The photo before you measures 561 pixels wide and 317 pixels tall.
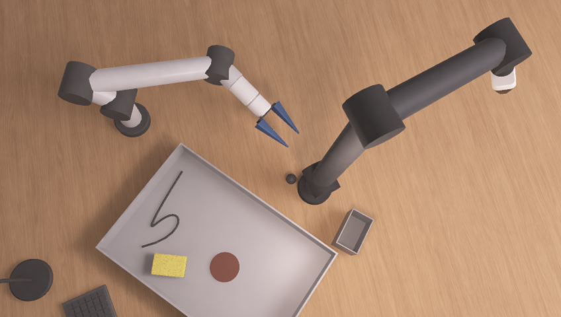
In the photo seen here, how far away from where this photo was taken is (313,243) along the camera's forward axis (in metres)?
1.422

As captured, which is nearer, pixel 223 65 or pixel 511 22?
pixel 511 22

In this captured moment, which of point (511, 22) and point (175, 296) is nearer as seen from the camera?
point (511, 22)

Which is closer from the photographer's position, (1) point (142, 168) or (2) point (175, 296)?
(2) point (175, 296)

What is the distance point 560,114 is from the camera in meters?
1.617

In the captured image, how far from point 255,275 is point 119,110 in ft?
2.099

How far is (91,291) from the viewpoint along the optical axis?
4.338 feet

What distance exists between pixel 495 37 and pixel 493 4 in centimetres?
91.5

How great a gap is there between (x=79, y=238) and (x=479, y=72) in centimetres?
121.0

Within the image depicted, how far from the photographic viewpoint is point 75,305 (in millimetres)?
1306

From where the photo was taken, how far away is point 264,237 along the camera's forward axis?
1.415 m

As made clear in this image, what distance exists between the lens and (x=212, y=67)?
1.323m

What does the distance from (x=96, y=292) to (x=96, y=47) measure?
823 millimetres

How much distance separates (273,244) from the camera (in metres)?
1.411

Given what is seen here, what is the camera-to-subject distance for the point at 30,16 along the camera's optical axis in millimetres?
1555

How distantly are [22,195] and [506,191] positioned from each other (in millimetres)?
1592

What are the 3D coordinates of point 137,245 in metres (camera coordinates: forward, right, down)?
(1.378, -0.443, 0.271)

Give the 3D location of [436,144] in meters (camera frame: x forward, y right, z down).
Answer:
(1.548, 0.547, -0.050)

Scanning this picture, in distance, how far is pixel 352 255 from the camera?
56.06 inches

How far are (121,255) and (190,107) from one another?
0.529m

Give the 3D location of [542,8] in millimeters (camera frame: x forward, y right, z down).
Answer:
(1732, 1026, -586)
